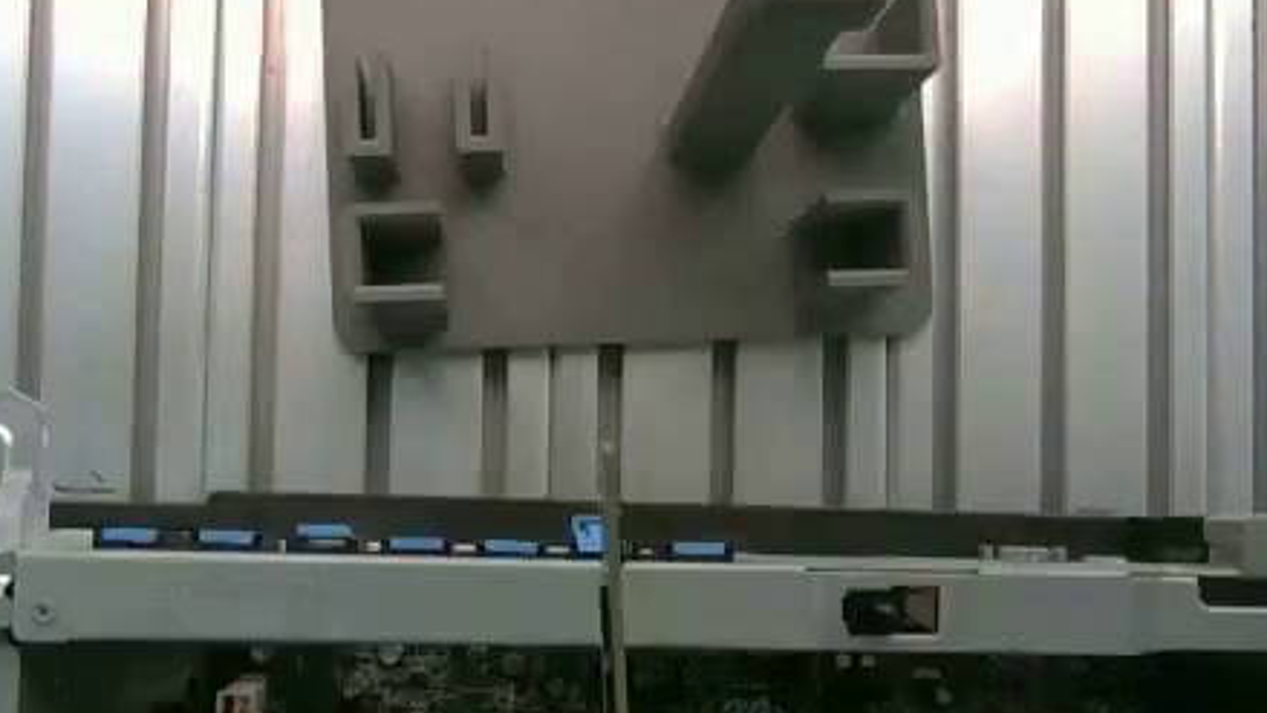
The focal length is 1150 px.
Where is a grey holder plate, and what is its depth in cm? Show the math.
Pixel: (598, 145)
Edge pixels: (328, 65), (934, 52)
Span in the image = sqrt((934 - 328)**2 + (65 - 52)**2) = 606 px
True span ~ 20.0 cm
Depth = focal length * true span / span in the image = 1150 * 20.0 / 606 = 38.0 cm
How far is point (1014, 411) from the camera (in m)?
0.405
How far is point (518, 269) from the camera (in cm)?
39.3
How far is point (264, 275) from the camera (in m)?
0.392
